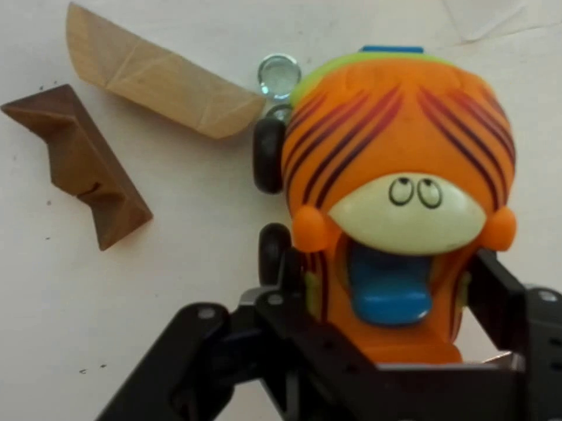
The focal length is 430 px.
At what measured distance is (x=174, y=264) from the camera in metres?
0.205

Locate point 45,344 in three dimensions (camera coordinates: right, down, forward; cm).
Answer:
(-10.7, 6.2, 20.3)

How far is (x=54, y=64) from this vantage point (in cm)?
17.7

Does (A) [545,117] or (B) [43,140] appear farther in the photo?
(A) [545,117]

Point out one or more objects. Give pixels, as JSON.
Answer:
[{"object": "clear gem", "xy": [278, 76]}]

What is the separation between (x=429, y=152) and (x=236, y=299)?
0.129m

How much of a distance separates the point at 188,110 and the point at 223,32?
0.042m

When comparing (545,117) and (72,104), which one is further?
(545,117)

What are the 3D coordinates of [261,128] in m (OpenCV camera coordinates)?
(-0.007, -0.031, 0.160)

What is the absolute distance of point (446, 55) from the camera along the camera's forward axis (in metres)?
0.200

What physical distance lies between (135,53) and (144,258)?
0.090m

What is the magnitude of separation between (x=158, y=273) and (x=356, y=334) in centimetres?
10.3

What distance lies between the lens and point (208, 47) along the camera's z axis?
184mm

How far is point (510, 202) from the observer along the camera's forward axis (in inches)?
8.87

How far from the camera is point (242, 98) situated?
0.573ft

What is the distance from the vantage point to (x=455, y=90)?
0.125m

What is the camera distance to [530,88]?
211 mm

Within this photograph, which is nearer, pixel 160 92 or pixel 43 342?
pixel 160 92
